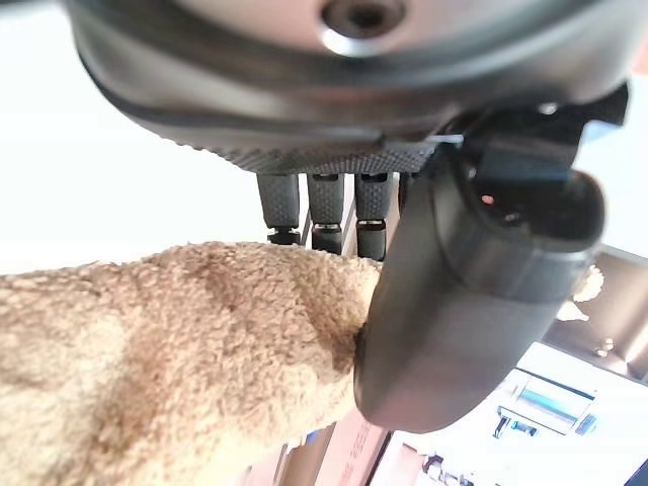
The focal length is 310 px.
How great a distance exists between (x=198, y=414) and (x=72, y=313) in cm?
4.7

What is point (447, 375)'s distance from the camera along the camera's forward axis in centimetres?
8.2

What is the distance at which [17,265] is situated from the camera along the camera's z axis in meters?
0.234

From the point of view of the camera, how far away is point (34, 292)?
8.6 centimetres

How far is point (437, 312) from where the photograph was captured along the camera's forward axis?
66 millimetres

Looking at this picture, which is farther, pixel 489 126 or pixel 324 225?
pixel 324 225

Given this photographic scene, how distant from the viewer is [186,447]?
0.283ft

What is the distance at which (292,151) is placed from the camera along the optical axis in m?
0.072

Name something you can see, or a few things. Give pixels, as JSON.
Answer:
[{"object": "cloth", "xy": [173, 354]}]

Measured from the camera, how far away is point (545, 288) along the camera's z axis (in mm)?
61

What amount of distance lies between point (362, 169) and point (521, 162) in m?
0.040

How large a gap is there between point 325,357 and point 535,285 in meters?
0.067

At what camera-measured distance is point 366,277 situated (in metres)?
0.114

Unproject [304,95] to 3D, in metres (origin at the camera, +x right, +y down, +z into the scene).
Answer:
(-0.006, -0.029, 0.055)

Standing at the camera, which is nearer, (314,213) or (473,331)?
(473,331)

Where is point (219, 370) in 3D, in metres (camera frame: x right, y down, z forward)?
(-0.038, 0.036, 0.096)

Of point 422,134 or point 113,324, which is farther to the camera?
point 113,324

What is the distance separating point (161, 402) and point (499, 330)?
0.304ft
